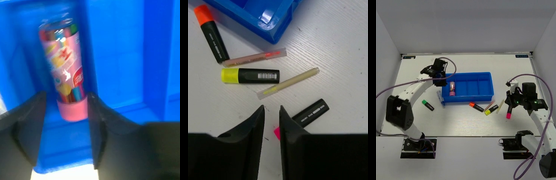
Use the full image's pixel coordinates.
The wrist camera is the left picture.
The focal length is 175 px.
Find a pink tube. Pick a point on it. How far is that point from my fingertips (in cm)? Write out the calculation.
Where the fingertips would meet: pixel (66, 95), depth ≈ 14.9 cm
Pink tube: pixel (62, 65), depth ≈ 19.2 cm
Forward = object depth - fingertip depth = 19.2 - 14.9 = 4.3 cm
Right of the fingertips ≈ -0.6 cm
Down from the fingertips ≈ -2.8 cm
Distance = sqrt(forward^2 + right^2 + down^2) = sqrt(4.3^2 + (-0.6)^2 + (-2.8)^2) = 5.2 cm
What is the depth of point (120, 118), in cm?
8.8
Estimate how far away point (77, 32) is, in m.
0.187
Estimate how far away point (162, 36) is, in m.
0.203
